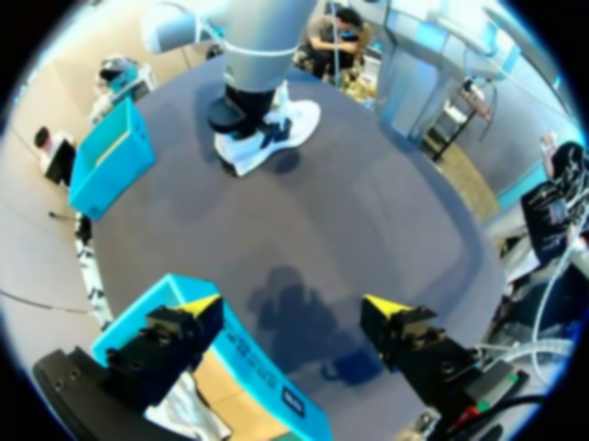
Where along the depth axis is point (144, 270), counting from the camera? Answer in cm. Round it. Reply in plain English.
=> The z-distance from the camera to point (144, 270) is 35 cm.
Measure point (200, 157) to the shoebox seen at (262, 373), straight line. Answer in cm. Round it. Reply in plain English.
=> Straight-line distance, point (200, 157) to the shoebox seen at (262, 373): 50 cm.
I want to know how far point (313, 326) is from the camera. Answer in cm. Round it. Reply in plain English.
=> The distance from the camera to point (313, 326) is 32 cm.
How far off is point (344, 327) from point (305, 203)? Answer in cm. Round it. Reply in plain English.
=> The distance of point (305, 203) from point (344, 327) is about 26 cm.
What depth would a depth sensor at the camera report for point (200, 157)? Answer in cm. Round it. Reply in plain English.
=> The estimated depth of point (200, 157) from the camera is 45 cm.
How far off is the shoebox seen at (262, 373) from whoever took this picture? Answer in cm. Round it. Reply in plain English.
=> From the viewpoint of this photo, the shoebox seen at (262, 373) is 23 cm away.
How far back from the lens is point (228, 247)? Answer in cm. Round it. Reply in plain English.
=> In camera coordinates, point (228, 247) has a depth of 37 cm.
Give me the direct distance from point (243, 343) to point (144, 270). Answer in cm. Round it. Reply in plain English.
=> Measured in 3D, the distance from point (243, 343) to point (144, 270) is 29 cm.
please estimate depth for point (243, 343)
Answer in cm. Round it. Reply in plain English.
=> Point (243, 343) lies at roughly 26 cm from the camera.
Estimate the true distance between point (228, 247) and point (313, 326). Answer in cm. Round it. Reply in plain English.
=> Measured in 3D, the distance from point (228, 247) to point (313, 326) is 22 cm.
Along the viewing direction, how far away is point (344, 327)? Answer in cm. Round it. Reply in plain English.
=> The z-distance from the camera to point (344, 327) is 32 cm.
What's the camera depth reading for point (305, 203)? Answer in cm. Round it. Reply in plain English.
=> The estimated depth of point (305, 203) from the camera is 40 cm.
